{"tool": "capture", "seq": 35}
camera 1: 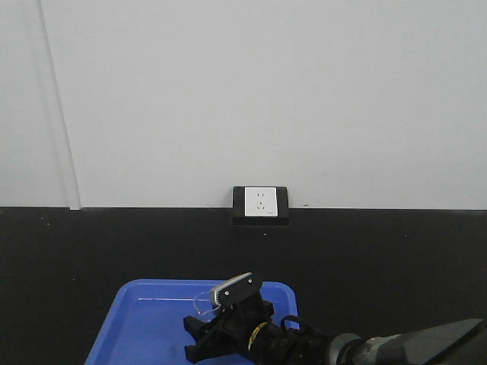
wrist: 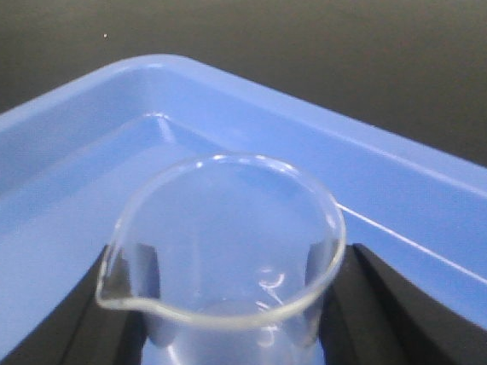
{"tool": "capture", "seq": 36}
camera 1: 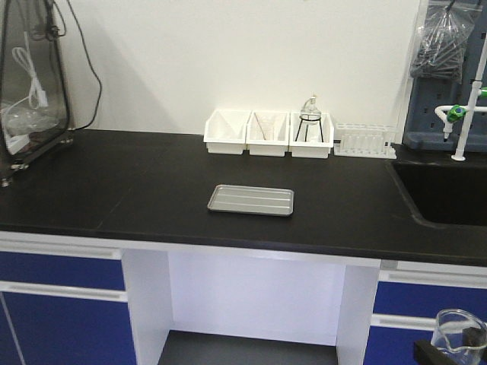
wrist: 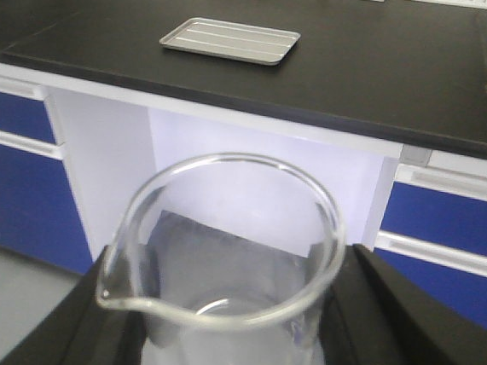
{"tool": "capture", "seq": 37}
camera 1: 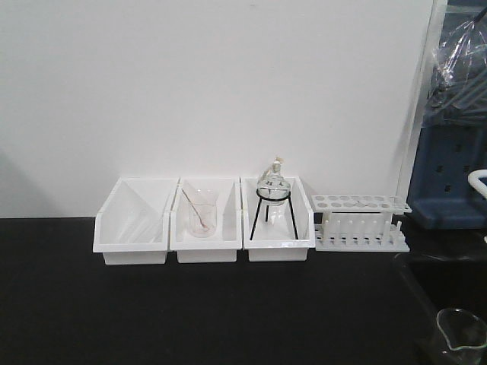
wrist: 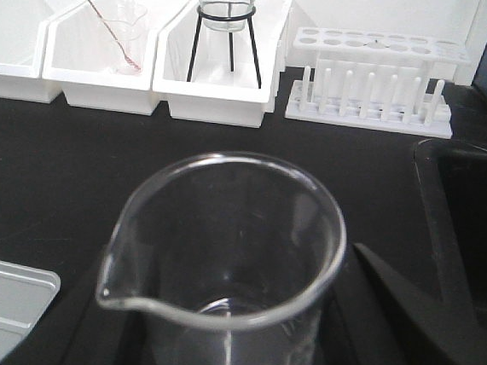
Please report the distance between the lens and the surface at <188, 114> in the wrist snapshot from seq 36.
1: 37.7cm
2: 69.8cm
2
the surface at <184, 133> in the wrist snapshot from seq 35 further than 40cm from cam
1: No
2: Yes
1
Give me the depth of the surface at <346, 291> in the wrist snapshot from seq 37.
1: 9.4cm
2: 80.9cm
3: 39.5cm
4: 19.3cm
1
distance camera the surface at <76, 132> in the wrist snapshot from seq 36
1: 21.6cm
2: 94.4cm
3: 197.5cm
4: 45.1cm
2
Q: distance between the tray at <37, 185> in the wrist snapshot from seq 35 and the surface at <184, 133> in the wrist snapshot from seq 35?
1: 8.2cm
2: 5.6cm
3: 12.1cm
1
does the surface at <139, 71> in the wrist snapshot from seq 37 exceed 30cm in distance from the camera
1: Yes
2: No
1
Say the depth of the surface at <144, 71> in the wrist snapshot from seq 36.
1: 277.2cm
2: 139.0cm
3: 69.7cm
3
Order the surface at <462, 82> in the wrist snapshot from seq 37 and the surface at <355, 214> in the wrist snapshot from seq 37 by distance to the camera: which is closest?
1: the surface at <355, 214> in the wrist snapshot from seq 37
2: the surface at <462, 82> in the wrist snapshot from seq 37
1
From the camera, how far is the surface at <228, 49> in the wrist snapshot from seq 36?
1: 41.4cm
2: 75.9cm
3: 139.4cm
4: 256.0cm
2
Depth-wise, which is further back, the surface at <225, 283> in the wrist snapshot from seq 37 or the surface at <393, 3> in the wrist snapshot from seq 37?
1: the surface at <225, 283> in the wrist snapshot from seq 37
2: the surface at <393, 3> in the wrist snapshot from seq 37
2
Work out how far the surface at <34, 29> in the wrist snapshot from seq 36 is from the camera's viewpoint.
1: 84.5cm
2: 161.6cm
1
